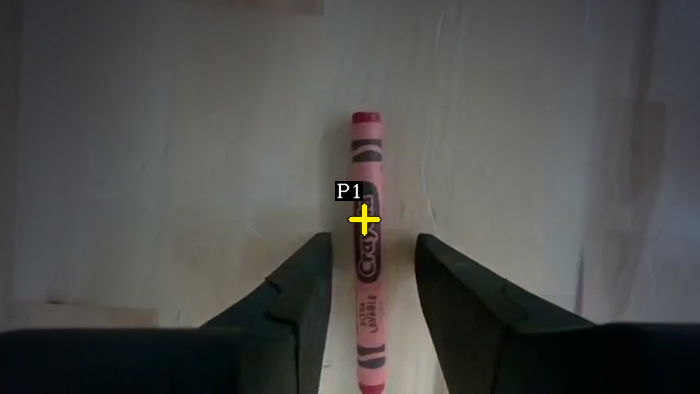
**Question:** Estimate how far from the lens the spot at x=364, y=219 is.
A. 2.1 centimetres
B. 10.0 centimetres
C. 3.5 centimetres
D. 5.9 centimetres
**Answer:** B.

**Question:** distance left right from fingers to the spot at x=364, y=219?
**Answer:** left: 0.5 centimetres

